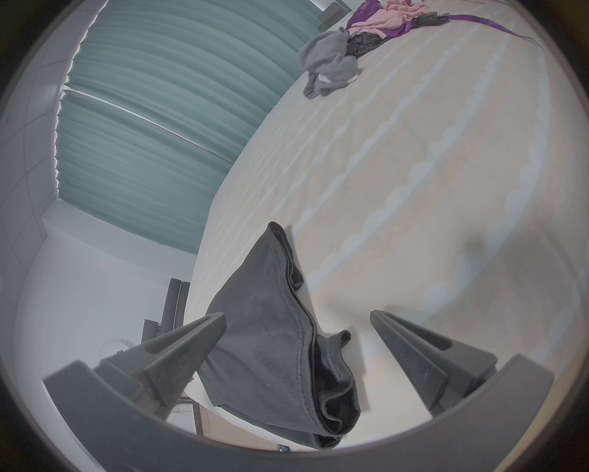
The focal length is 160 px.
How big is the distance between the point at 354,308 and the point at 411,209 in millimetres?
88

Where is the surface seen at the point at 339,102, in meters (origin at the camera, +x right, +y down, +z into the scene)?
(0.087, -0.258, 0.244)

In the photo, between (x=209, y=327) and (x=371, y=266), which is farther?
(x=371, y=266)

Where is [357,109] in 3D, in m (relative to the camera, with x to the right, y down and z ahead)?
(0.097, -0.192, 0.193)

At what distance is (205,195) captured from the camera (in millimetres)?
1650

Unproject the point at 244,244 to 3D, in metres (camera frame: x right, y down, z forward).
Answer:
(-0.103, 0.016, 0.326)

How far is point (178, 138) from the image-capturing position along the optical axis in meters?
1.13

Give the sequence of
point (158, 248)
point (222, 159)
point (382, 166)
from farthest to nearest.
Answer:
1. point (158, 248)
2. point (222, 159)
3. point (382, 166)

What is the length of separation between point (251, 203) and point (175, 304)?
2168 millimetres

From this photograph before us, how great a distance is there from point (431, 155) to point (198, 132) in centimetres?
170.4

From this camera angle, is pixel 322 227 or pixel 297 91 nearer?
pixel 322 227

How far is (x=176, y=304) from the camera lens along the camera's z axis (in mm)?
1696

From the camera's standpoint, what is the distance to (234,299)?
0.790ft

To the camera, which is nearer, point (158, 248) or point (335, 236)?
point (335, 236)

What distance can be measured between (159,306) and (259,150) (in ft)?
7.83

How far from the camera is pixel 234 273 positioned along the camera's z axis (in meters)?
0.27

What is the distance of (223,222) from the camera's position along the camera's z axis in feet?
1.86

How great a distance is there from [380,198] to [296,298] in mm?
124

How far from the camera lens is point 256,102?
1118 millimetres

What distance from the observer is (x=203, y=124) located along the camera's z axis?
1.13 metres

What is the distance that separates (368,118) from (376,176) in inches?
4.15

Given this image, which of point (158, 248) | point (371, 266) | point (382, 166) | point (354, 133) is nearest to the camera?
point (371, 266)

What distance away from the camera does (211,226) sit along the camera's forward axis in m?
0.80
